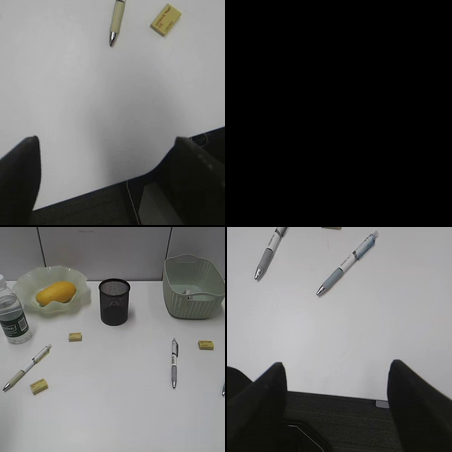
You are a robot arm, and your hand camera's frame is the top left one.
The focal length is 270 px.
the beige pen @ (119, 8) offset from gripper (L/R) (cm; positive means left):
-1.7
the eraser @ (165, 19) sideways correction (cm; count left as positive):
-6.7
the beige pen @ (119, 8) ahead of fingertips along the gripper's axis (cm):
21.4
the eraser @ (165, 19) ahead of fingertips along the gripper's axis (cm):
20.2
